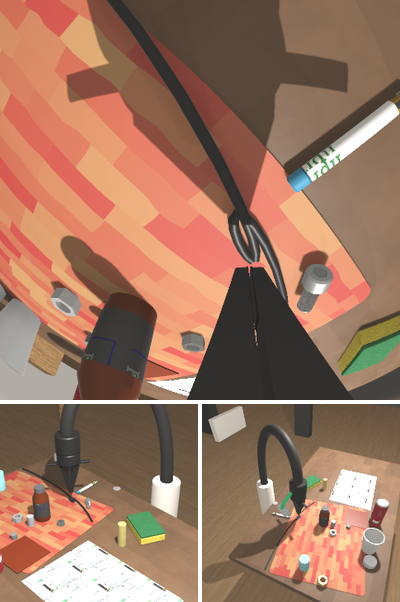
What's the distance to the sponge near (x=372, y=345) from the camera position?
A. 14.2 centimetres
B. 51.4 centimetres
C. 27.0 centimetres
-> A. 14.2 centimetres
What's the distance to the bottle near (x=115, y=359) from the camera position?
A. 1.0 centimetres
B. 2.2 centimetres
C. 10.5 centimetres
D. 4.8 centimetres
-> C. 10.5 centimetres
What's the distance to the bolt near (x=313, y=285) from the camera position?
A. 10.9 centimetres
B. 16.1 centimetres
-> A. 10.9 centimetres
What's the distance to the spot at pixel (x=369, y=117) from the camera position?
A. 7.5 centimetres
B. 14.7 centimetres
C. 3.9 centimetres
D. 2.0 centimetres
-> A. 7.5 centimetres
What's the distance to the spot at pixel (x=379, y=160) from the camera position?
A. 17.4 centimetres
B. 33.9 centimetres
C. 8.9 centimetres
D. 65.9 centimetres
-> C. 8.9 centimetres
